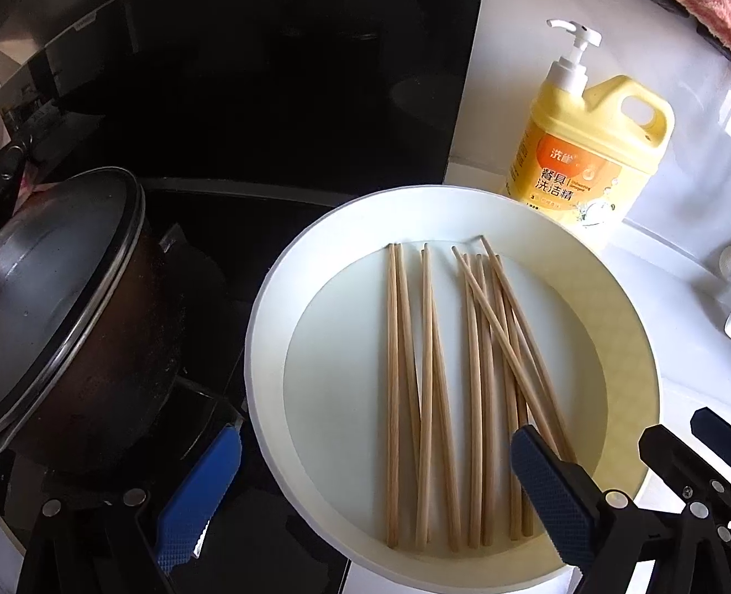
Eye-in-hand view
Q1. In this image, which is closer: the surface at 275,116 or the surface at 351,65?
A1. the surface at 351,65

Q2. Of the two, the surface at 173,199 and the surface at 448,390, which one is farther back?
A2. the surface at 173,199

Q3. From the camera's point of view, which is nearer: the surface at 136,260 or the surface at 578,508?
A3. the surface at 578,508

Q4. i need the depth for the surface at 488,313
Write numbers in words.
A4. twenty-five centimetres

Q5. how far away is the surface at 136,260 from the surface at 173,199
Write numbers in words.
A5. thirty-two centimetres

